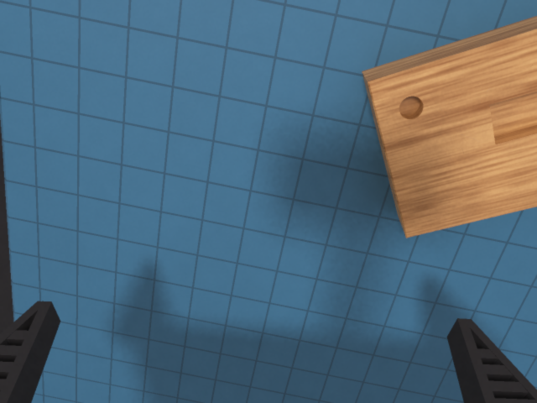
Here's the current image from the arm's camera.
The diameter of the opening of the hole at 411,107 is 0.8 centimeters.
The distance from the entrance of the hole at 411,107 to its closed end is 0.5 centimeters.
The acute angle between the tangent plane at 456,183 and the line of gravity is 90°.
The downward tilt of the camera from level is 64°.
